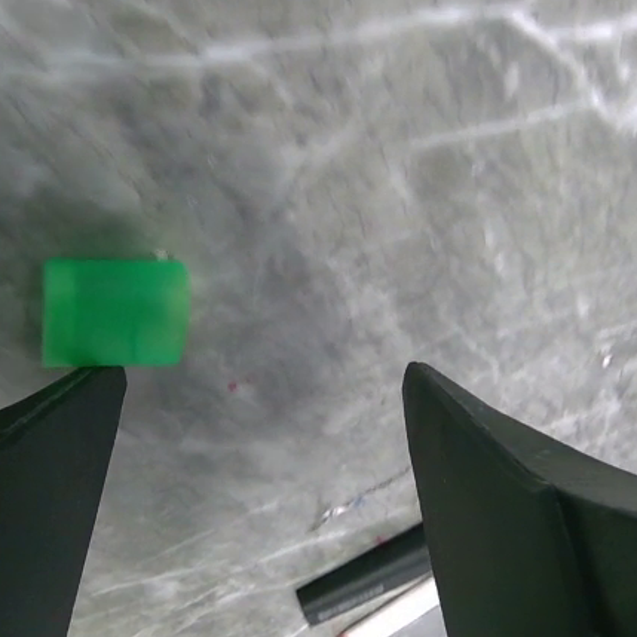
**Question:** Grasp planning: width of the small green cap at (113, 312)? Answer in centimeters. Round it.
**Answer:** 3 centimeters

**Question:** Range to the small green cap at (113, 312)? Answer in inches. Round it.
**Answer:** 5 inches

